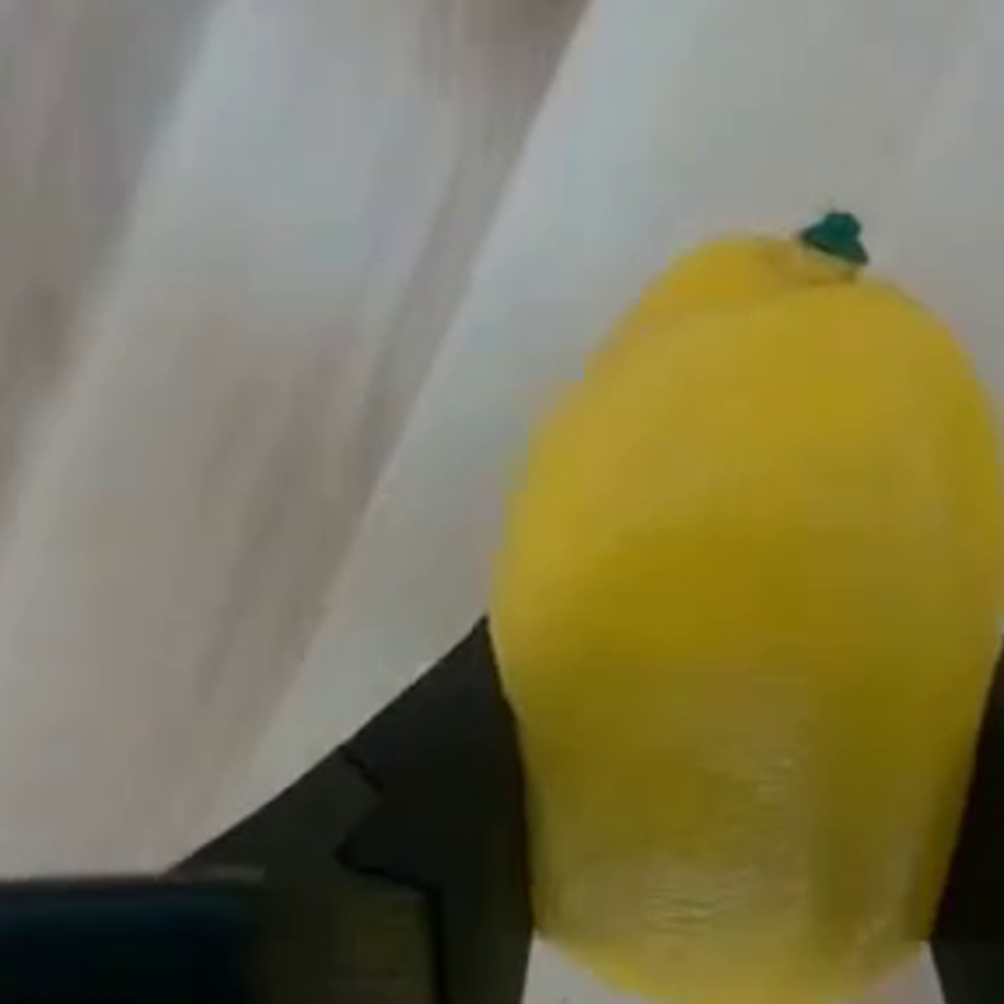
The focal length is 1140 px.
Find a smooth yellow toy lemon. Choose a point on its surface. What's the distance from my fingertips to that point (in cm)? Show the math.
Where the fingertips would meet: pixel (700, 661), depth ≈ 11.0 cm
Smooth yellow toy lemon: pixel (750, 592), depth ≈ 7.8 cm
Forward = object depth - fingertip depth = 7.8 - 11.0 = -3.2 cm
Right of the fingertips ≈ 0.1 cm
Down from the fingertips ≈ -1.0 cm
Straight-line distance = √(forward² + right² + down²) = √((-3.2)² + 0.1² + (-1.0)²) = 3.4 cm
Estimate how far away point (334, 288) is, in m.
0.15
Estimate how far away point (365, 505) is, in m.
0.15
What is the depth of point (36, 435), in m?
0.15
